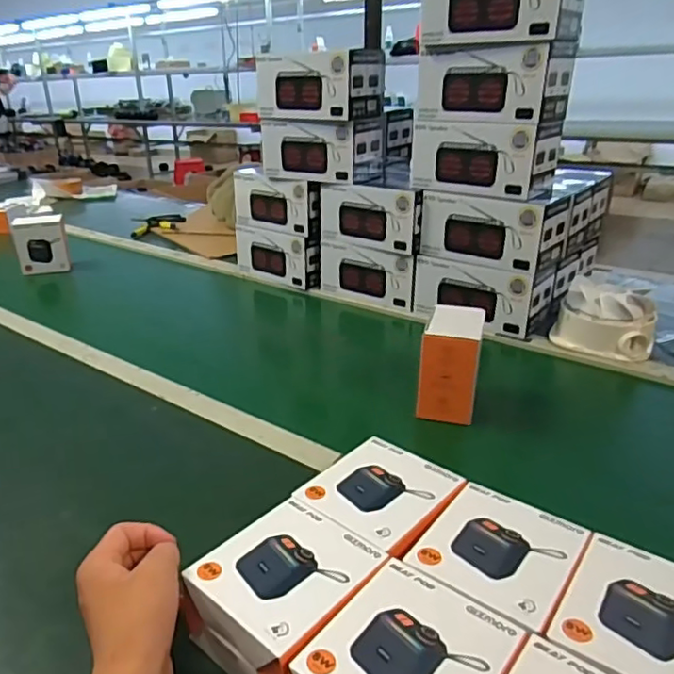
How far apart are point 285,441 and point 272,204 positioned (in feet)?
1.867

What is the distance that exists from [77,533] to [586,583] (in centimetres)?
41.4

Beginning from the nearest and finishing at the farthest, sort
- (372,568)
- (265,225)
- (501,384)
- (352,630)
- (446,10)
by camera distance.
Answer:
(352,630) < (372,568) < (446,10) < (501,384) < (265,225)

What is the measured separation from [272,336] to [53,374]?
46.1cm

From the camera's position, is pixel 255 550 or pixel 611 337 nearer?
pixel 255 550

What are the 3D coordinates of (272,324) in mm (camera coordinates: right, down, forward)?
(-128, -24, 1158)

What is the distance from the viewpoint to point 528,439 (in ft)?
2.980

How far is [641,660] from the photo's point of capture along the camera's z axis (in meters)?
0.344

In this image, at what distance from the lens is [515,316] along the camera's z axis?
0.892 m

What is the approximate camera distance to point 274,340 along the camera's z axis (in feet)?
3.810

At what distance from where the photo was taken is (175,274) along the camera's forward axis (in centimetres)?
121.8

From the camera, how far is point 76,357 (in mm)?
827

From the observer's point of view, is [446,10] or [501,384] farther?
[501,384]

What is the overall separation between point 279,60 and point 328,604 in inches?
33.58

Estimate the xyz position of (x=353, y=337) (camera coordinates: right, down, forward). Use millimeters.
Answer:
(28, 2, 1073)

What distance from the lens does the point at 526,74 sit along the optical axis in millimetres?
797

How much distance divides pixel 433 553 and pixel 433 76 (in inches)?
27.50

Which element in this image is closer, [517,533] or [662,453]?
[517,533]

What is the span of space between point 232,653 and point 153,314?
941mm

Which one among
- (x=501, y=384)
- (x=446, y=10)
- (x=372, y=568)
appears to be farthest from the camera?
(x=501, y=384)

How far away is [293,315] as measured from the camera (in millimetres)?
1125

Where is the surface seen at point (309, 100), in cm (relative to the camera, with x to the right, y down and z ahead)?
(-4.5, -38.1, 95.4)

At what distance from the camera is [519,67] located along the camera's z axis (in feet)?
2.621
